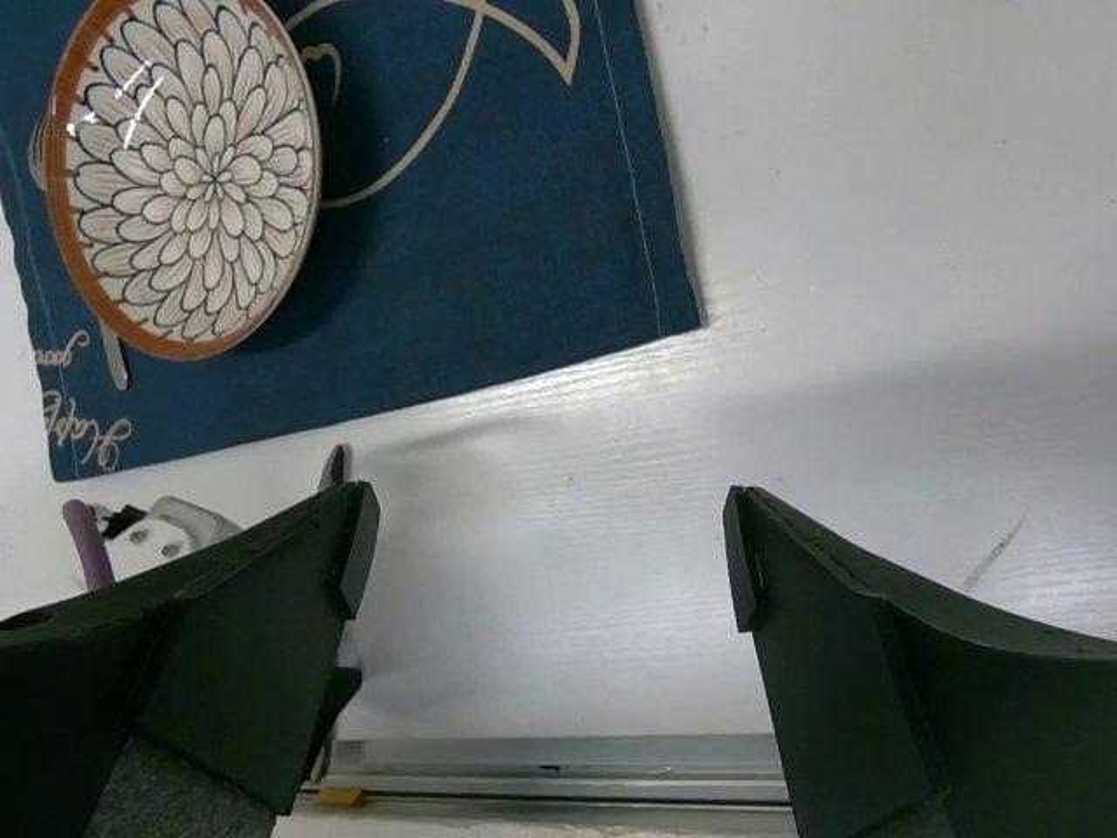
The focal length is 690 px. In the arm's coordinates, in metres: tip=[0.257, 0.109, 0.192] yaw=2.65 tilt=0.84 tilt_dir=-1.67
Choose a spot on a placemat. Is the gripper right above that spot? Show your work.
Placemat: pixel (494, 245)
Spot straight below the gripper: (720, 416)
Offset right in the picture ≈ -0.111 m
Offset up in the picture ≈ 0.080 m
Picture right, in the arm's axes = (cos(yaw), sin(yaw)) = (cos(2.65), sin(2.65)) = (-0.882, 0.472)
Picture up, in the arm's axes = (-sin(yaw), cos(yaw)) = (-0.472, -0.882)
Move = offset right × picture right + offset up × picture up = -0.111 × (-0.882, 0.472) + 0.080 × (-0.472, -0.882) = (0.060, -0.123) m
Goal = tip + move = (0.257, 0.109) + (0.060, -0.123) = (0.317, -0.014) m
Distance to move = √(0.060² + (-0.123)²) = 0.137 m
Lined up (within 0.02 m)? 0.137 ≥ 0.02, so no
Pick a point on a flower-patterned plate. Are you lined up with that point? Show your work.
Flower-patterned plate: pixel (184, 149)
Spot straight below the gripper: (720, 416)
Offset right in the picture ≈ -0.311 m
Offset up in the picture ≈ 0.145 m
Picture right, in the arm's axes = (cos(yaw), sin(yaw)) = (cos(2.65), sin(2.65)) = (-0.882, 0.472)
Picture up, in the arm's axes = (-sin(yaw), cos(yaw)) = (-0.472, -0.882)
Move = offset right × picture right + offset up × picture up = -0.311 × (-0.882, 0.472) + 0.145 × (-0.472, -0.882) = (0.206, -0.275) m
Goal = tip + move = (0.257, 0.109) + (0.206, -0.275) = (0.463, -0.166) m
Distance to move = √(0.206² + (-0.275)²) = 0.344 m
Lined up (within 0.02 m)? 0.344 ≥ 0.02, so no
